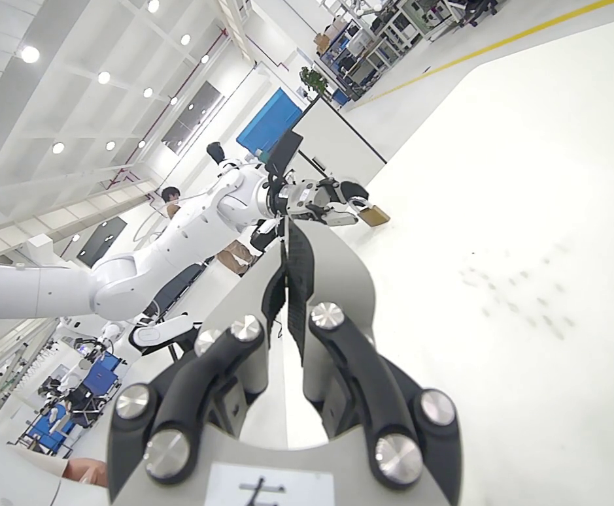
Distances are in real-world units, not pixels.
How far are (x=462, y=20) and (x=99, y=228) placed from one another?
6.573 m

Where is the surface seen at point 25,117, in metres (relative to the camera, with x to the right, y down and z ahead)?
(-3.425, -1.669, 3.275)

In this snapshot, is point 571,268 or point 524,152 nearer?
point 571,268

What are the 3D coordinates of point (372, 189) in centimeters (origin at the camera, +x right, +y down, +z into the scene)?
(13.2, -12.5, 62.1)

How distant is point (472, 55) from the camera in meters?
3.122

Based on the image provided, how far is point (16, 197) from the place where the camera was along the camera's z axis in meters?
3.960

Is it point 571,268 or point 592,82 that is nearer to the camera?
point 571,268

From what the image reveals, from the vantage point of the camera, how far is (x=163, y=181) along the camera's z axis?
19.139 feet

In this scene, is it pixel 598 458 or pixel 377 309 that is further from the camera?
pixel 377 309

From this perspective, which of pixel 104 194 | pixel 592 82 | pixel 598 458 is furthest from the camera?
pixel 104 194

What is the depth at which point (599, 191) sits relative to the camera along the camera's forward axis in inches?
9.26

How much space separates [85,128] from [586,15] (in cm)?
574.7

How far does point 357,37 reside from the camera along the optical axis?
5454mm

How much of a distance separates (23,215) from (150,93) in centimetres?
292.1

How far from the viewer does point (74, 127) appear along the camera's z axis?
13.691ft

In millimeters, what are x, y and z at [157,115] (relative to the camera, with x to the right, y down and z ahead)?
(-2783, -2621, 5527)

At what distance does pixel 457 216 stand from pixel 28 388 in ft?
18.383

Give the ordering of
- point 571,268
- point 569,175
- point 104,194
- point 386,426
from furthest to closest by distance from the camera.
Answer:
point 104,194, point 569,175, point 571,268, point 386,426

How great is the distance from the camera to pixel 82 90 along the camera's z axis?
12.416 feet

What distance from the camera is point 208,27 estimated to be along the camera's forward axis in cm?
527.0

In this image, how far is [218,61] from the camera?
18.074ft

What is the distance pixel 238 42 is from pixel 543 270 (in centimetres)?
663.1

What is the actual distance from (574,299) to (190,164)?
20.193 ft
